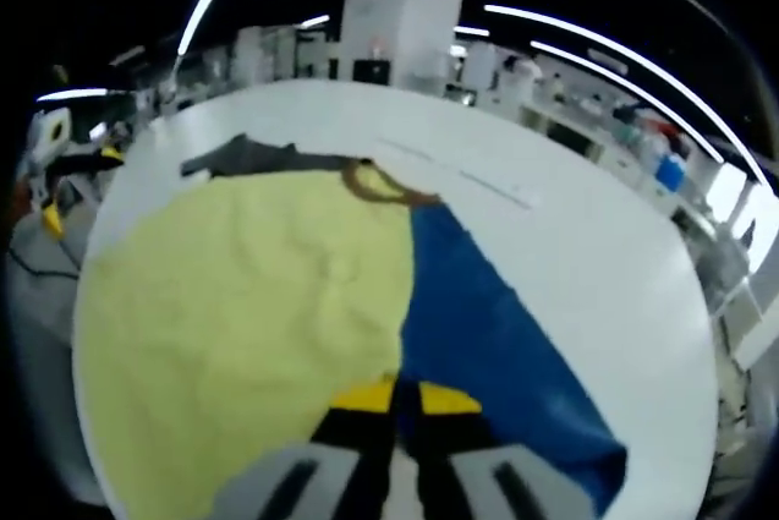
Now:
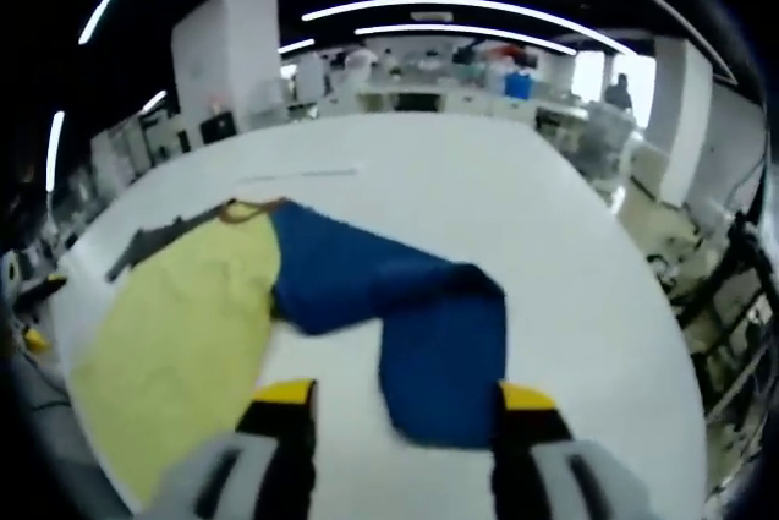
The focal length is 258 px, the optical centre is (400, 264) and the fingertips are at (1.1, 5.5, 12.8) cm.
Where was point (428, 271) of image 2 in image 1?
[591, 438]
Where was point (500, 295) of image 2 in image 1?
[619, 483]
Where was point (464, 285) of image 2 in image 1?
[603, 464]
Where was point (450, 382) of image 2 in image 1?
out of view
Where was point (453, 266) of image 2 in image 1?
[612, 445]
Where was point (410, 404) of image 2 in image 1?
out of view
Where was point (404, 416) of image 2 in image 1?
out of view
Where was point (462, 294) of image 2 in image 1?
[596, 469]
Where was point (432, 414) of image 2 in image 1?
out of view
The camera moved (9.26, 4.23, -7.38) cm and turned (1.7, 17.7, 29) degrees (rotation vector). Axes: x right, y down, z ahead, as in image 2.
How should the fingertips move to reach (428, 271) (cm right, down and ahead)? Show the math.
In image 1: (591, 438)
Lens distortion: too large to triangulate
Depth ≈ 21.0 cm
Right of the camera = (x - centre x) · depth / focal length = (428 - 400) · 21.0 / 258 = 2.3 cm
Down from the camera = (y - centre y) · depth / focal length = (271 - 264) · 21.0 / 258 = 0.6 cm
From the fingertips = (right, down, depth) - fingertips = (2.3, 0.6, 21.0) - (1.1, 5.5, 12.8) = (1.2, -4.9, 8.2) cm
Between the fingers? no
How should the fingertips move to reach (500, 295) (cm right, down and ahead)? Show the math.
In image 1: (619, 483)
Lens distortion: too large to triangulate
Depth ≈ 20.4 cm
Right of the camera ≈ 8.5 cm
Down from the camera ≈ 2.6 cm
From the fingertips = (right, down, depth) - fingertips = (8.5, 2.6, 20.4) - (1.1, 5.5, 12.8) = (7.4, -2.9, 7.6) cm
Between the fingers? no
